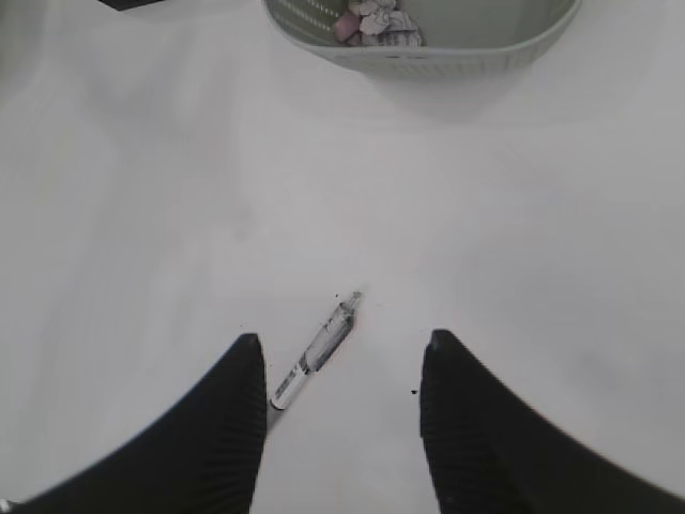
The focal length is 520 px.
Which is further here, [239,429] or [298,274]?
[298,274]

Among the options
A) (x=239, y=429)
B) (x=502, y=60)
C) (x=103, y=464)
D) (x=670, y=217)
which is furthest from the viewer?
(x=670, y=217)

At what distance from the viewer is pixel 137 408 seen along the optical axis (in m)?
0.399

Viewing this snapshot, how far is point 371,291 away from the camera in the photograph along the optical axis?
33.8 cm

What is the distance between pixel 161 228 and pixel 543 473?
14.10 inches

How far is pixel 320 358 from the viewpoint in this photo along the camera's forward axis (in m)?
0.342

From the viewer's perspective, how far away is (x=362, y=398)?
34.3 cm

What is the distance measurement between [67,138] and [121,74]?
68 millimetres

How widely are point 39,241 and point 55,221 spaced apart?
23mm

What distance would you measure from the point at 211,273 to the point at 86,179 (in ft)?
0.420

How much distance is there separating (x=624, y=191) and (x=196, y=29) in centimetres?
29.5

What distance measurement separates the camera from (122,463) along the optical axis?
7.0 cm

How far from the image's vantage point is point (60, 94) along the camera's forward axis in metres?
0.409

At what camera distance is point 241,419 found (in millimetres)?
95

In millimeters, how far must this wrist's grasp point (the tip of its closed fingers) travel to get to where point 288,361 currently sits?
247

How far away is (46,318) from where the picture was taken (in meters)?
0.423

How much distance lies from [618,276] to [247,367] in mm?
258

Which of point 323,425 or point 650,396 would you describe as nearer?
point 650,396

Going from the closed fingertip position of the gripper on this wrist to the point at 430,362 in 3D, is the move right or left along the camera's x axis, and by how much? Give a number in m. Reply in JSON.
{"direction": "right", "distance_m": 0.019}

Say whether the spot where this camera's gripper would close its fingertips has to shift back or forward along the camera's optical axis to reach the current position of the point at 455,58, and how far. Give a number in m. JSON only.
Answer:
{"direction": "forward", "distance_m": 0.106}

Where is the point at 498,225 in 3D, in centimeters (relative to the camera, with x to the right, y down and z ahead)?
(9.1, -0.7, 31.2)

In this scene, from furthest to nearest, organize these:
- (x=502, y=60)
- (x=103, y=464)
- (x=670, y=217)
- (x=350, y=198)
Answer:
1. (x=350, y=198)
2. (x=670, y=217)
3. (x=502, y=60)
4. (x=103, y=464)

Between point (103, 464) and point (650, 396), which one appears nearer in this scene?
point (103, 464)

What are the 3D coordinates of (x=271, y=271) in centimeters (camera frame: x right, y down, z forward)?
(-5.0, 2.4, 35.9)

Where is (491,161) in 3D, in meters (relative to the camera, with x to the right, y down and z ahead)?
(0.087, -0.045, 0.312)

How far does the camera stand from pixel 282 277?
0.357 meters

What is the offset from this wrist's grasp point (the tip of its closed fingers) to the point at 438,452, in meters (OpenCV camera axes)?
(0.020, 0.017, -0.017)
